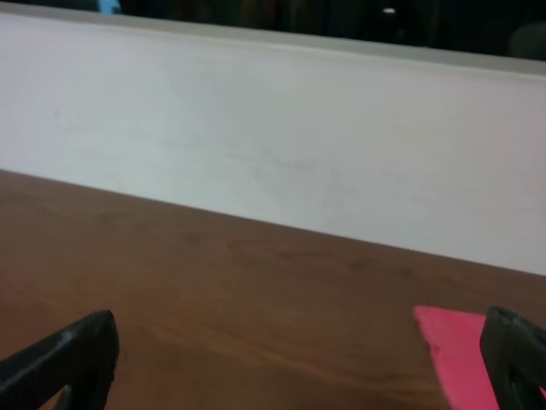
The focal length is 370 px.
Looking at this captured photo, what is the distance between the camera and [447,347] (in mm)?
514

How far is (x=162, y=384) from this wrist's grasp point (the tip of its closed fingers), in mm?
439

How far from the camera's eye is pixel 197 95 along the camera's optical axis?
72.9 cm

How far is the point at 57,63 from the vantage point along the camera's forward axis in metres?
0.79

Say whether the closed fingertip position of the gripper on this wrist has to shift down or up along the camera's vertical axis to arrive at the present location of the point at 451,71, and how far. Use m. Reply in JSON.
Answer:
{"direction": "up", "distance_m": 0.253}

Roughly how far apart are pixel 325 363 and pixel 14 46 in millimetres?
871

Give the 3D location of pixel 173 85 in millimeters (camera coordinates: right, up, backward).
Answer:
(-193, 233, -734)

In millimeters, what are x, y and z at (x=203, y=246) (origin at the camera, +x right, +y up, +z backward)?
(-133, -80, -723)

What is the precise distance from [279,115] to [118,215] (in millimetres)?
403

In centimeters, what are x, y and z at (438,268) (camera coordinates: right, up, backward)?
(32.1, -12.2, -69.3)

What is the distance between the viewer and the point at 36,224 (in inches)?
29.87

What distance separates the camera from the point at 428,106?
2.020ft

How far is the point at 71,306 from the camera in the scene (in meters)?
0.57

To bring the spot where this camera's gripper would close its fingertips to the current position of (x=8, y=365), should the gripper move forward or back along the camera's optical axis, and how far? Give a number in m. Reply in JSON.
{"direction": "back", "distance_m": 0.024}

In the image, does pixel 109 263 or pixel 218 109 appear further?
pixel 218 109

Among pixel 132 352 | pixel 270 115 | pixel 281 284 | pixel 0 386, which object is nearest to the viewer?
pixel 0 386

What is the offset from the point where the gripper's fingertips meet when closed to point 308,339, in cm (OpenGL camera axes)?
(4.7, -16.1, -43.8)

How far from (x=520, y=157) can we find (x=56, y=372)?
720 mm

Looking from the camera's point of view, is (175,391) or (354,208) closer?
(175,391)

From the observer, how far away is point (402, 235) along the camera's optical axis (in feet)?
2.42

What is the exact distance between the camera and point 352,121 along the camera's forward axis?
66.5 centimetres

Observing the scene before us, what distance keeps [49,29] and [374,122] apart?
0.67 meters

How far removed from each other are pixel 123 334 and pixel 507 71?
2.312ft

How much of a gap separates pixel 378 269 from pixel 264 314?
0.802ft

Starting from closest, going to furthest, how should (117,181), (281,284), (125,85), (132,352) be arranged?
(132,352), (281,284), (125,85), (117,181)

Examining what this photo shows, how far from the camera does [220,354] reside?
506mm

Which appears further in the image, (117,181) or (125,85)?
(117,181)
